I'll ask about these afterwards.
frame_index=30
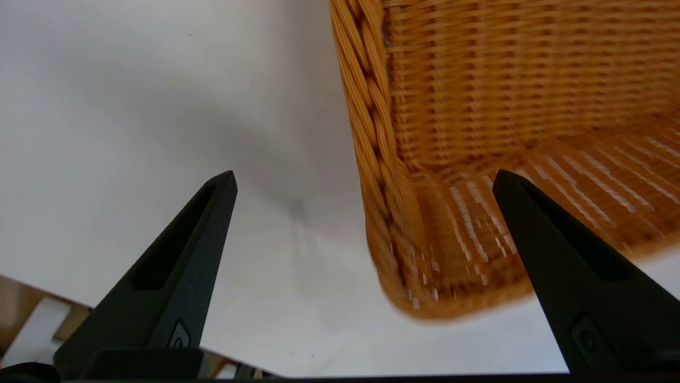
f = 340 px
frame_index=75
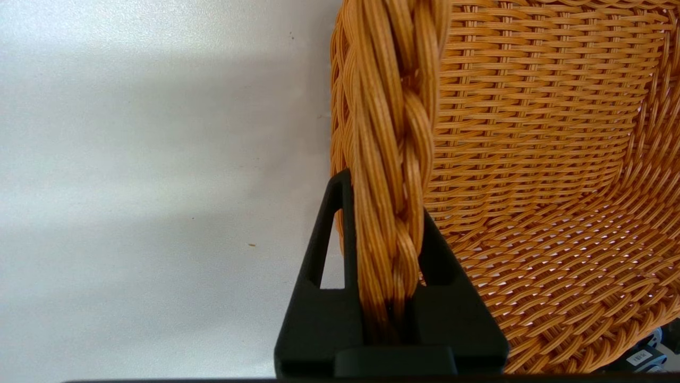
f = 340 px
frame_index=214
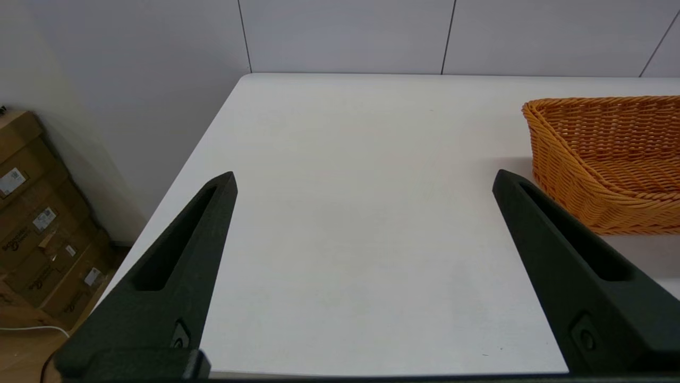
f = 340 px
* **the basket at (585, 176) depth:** 32cm
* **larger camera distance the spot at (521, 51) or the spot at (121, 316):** The spot at (521, 51)
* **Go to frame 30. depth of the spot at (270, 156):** 19cm
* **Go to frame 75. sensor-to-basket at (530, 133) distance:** 18cm
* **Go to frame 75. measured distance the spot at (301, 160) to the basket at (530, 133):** 12cm
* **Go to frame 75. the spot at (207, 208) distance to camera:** 15cm
